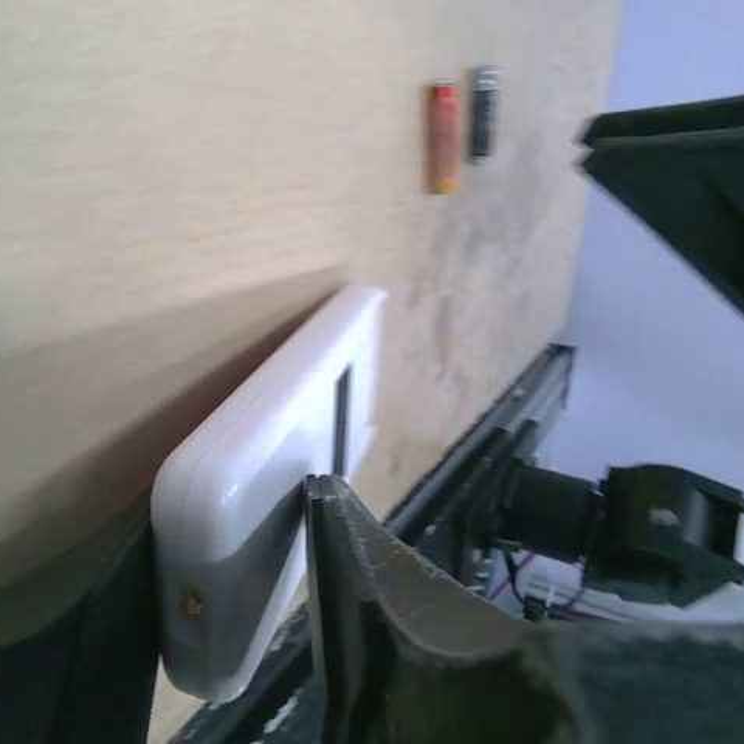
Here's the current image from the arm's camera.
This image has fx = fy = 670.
Question: Would moving the gripper left in the camera's view bring it closer to the reddish-orange battery at (445, 146)?
Answer: no

Question: If this image were projected onto a see-through screen, is the dark battery at (485, 76) on the left or right for viewers behind the screen?
Answer: left

